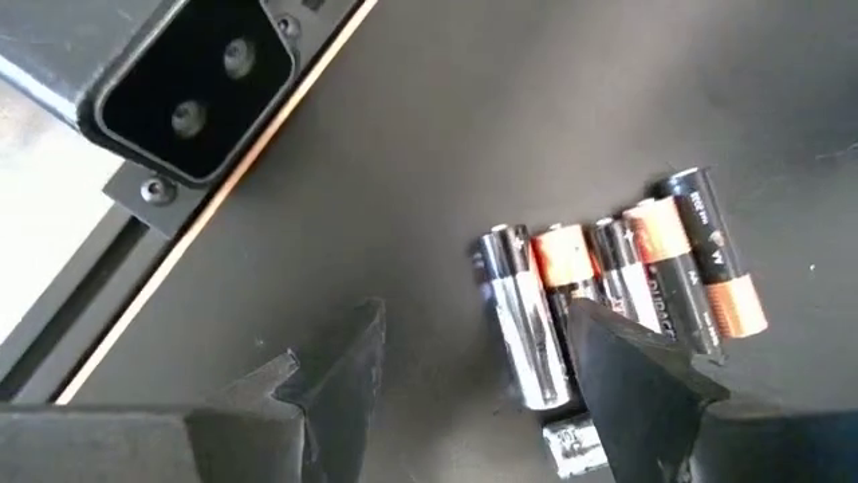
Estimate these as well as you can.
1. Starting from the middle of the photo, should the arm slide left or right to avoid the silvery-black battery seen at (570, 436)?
Left.
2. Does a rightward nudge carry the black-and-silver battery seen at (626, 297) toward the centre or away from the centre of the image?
Away from the centre.
